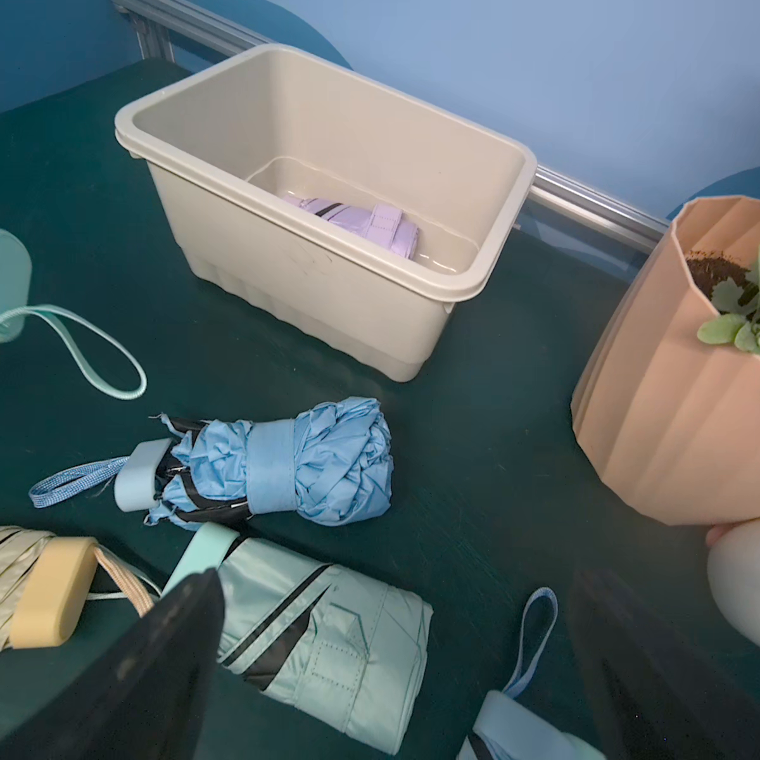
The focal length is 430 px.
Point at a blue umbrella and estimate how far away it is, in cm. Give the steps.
Pixel: (311, 463)
Endpoints: (32, 489), (391, 457)
Size in pixels = sqrt((391 - 32)^2 + (489 - 457)^2) = 360 px
Actual size: about 25.2 cm
Distance = focal length * actual size / size in pixels = 430 * 25.2 / 360 = 30.1 cm
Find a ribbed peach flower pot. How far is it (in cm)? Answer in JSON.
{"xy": [696, 434], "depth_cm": 27.5}
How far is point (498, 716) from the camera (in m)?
0.26
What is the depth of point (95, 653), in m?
0.25
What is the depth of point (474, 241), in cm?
44.7
